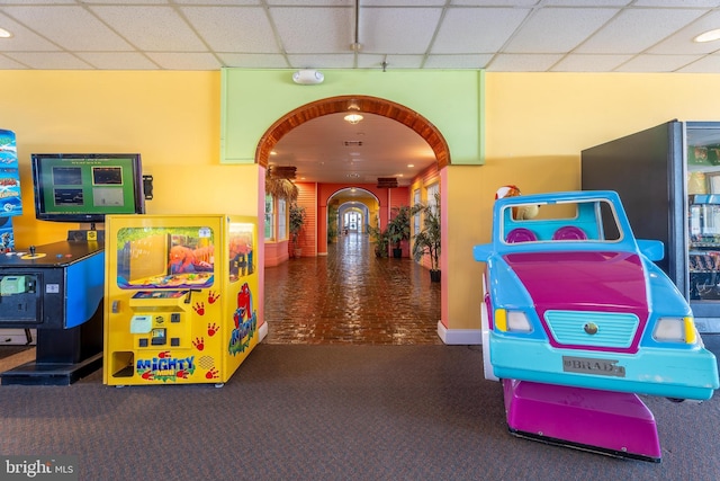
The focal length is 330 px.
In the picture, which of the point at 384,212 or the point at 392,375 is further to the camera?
the point at 384,212

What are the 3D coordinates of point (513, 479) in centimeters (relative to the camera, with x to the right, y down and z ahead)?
(81, 126, 174)

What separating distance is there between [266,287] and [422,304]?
336 centimetres

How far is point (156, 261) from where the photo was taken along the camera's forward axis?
9.75 feet

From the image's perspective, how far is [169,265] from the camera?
2945 mm

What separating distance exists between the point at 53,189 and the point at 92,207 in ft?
1.39

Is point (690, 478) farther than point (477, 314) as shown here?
No

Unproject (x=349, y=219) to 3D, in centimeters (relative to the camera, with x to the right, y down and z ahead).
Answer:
(-149, -298, 4597)

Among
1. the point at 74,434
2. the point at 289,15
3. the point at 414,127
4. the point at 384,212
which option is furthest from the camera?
the point at 384,212

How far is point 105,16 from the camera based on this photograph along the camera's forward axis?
109 inches

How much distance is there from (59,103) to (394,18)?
389 centimetres

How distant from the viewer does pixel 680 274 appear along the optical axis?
2701 mm

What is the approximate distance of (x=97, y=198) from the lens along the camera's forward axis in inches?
128

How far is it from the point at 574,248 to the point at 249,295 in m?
2.88

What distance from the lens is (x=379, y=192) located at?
14.5 meters

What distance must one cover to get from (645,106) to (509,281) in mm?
3535

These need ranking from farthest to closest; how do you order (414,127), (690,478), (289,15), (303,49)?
(414,127) > (303,49) > (289,15) > (690,478)

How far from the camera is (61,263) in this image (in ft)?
8.95

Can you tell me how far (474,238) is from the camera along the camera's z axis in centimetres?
384

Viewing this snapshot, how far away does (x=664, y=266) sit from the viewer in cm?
279

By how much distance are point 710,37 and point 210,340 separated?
5.29 m

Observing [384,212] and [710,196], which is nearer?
[710,196]

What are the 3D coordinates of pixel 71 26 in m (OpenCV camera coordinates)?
(-2.55, -1.89, 2.92)
